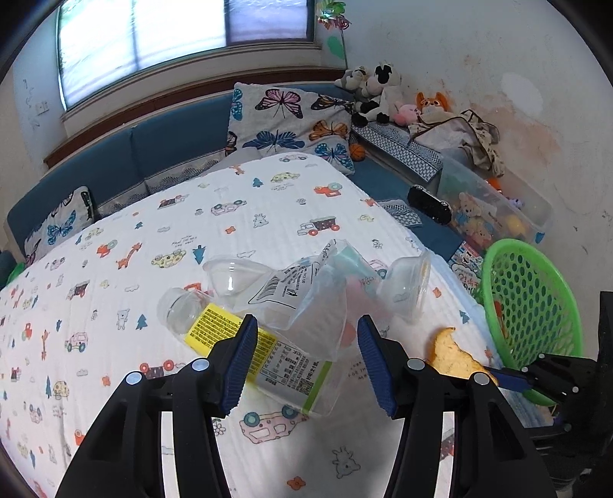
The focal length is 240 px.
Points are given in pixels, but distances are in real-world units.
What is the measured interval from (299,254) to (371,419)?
0.185 m

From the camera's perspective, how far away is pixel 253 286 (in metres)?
0.185

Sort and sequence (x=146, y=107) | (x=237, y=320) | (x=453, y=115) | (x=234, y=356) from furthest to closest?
(x=146, y=107), (x=453, y=115), (x=237, y=320), (x=234, y=356)

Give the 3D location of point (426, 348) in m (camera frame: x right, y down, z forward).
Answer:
(0.113, 0.082, 0.190)

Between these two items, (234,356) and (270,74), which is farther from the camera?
(270,74)

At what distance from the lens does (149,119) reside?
76.7cm

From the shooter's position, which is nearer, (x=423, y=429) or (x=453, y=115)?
(x=423, y=429)

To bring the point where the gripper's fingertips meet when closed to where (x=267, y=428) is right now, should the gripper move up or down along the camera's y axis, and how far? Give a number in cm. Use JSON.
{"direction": "down", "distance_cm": 9.6}

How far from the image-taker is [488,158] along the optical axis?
0.630 meters

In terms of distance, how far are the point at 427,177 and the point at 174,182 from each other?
111.2 centimetres

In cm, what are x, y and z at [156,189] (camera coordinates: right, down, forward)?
(-72.1, -34.5, 93.3)

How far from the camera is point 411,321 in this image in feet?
0.685

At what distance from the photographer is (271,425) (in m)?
0.151

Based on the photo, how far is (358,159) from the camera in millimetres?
1056

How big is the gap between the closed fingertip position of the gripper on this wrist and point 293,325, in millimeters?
20

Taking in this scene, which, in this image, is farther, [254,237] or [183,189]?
[183,189]

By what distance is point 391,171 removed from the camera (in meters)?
0.992

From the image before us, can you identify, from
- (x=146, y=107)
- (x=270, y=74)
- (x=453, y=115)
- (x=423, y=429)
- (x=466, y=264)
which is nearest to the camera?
(x=423, y=429)

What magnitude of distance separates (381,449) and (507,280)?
1.254 feet

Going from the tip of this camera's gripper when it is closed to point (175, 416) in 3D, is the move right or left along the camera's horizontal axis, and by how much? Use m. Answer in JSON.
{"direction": "left", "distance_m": 0.038}

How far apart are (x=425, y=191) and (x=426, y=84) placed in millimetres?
610

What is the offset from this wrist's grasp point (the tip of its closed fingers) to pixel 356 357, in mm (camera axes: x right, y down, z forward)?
(44, 49, 58)

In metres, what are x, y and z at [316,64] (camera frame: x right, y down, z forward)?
(0.082, -1.555, 1.395)

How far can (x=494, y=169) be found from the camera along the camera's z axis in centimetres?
62.6

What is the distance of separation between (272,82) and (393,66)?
69.0 cm

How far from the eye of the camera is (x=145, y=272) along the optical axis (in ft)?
0.813

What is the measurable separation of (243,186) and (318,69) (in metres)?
1.317
